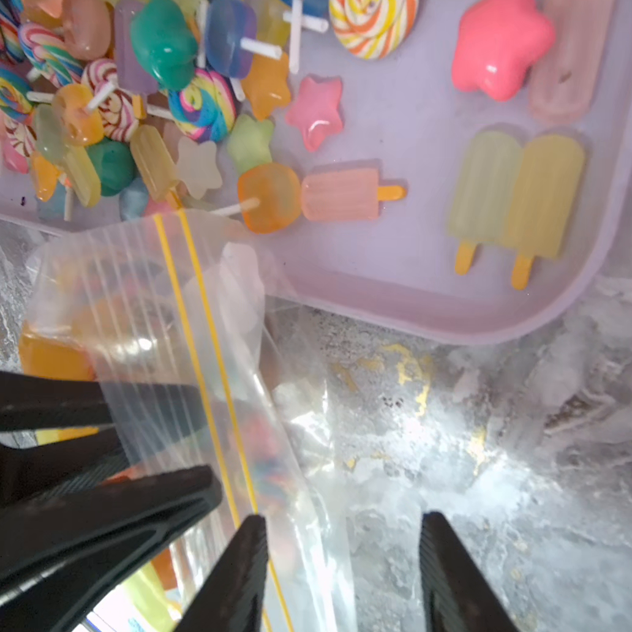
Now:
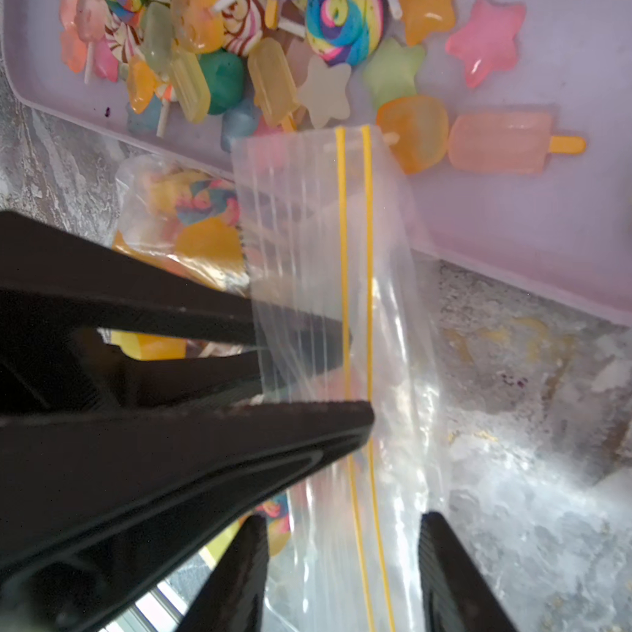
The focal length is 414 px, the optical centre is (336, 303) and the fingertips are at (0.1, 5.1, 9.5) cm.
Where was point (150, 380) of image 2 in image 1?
[27, 468]
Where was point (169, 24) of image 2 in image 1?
[57, 122]
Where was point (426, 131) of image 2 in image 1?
[282, 192]
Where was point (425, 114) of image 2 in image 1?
[279, 178]
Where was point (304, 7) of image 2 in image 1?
[167, 96]
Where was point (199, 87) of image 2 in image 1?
[89, 175]
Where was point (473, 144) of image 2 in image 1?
[320, 199]
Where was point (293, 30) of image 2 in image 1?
[164, 115]
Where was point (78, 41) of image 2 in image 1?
out of view
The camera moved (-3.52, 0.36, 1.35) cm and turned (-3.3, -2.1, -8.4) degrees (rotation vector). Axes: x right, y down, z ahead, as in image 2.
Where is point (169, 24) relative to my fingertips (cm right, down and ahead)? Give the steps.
Same point in image 1: (57, 122)
Lens distortion: small
With the camera's turn undone = (57, 122) rotated by (3.3, 2.1, 8.4) degrees = (102, 59)
Parallax in x = 102 - 169 = -67 px
Pixels from centre = 102 - 336 = -234 px
Depth = (focal length * move right - pixels from centre * move ahead) / parallax = (414 * (-3.52) - (-234) * 1.35) / (-67) = (-1457.28 - (-315.9)) / (-67) = -1141.38 / (-67) = 17.0 cm
Right of the camera ≈ -6.9 cm
Down from the camera ≈ -10.7 cm
From the fingertips = (right, down, depth) - fingertips = (-6.9, -10.7, 17.0) - (0.1, 5.1, 9.5) = (-7.0, -15.8, 7.5) cm
Between the fingers? no
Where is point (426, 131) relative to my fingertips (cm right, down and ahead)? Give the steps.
Same point in image 1: (282, 192)
Lens distortion: small
With the camera's turn undone = (282, 192) rotated by (3.3, 2.1, 8.4) degrees = (315, 161)
Parallax in x = 315 - 426 = -111 px
Pixels from centre = 315 - 336 = -21 px
Depth = (focal length * move right - pixels from centre * move ahead) / parallax = (414 * (-3.52) - (-21) * 1.35) / (-111) = (-1457.28 - (-28.35)) / (-111) = -1428.93 / (-111) = 12.9 cm
Right of the camera ≈ 2.8 cm
Down from the camera ≈ -5.0 cm
From the fingertips = (right, down, depth) - fingertips = (2.8, -5.0, 12.9) - (0.1, 5.1, 9.5) = (2.7, -10.1, 3.4) cm
Between the fingers? no
